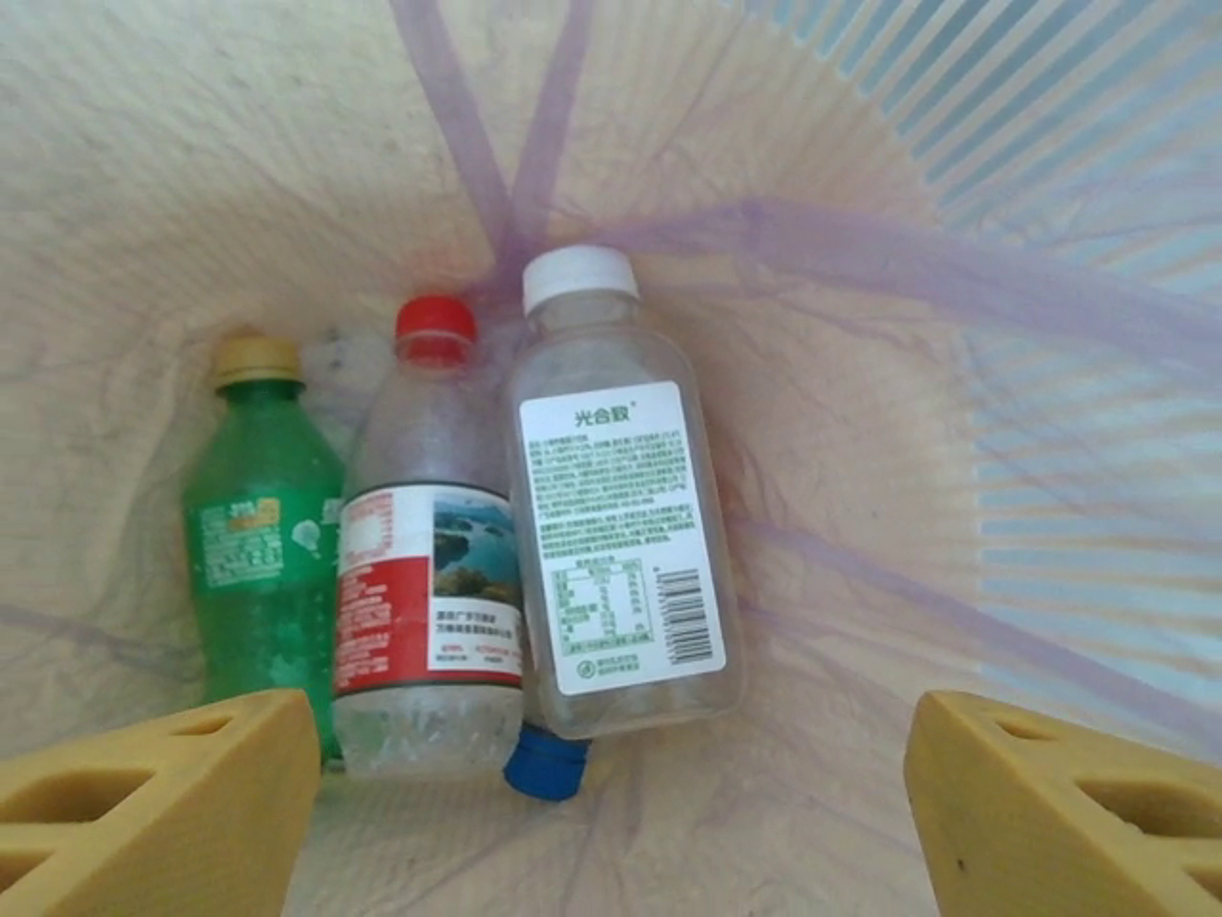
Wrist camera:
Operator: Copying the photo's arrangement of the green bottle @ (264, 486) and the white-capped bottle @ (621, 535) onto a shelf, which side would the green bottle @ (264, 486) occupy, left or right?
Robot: left
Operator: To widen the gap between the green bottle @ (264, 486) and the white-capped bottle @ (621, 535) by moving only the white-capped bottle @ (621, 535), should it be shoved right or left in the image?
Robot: right
